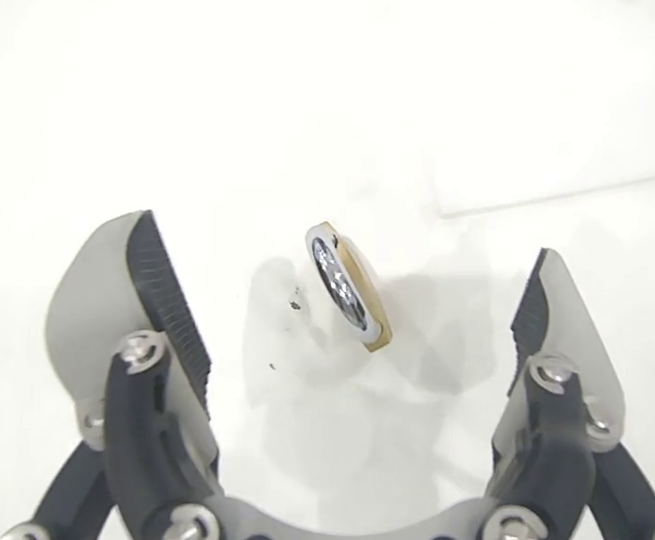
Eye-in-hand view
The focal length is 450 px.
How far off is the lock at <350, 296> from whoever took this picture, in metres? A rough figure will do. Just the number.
0.12
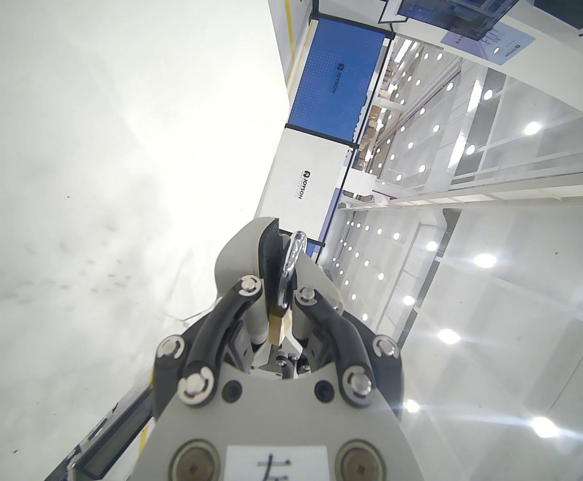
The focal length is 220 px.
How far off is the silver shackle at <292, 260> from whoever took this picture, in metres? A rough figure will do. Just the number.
0.12
